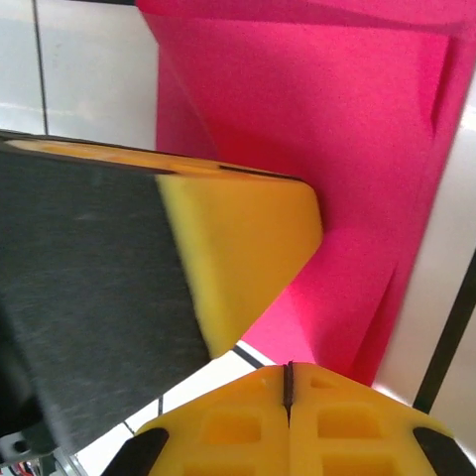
1. With a tolerance of 5 cm, is the gripper pointed at the pink sheet located at (338,94)?
Options: No | Yes
No
2. How far must you still advance to be level with the pink sheet located at (338,94) in cm?
2.3 cm.
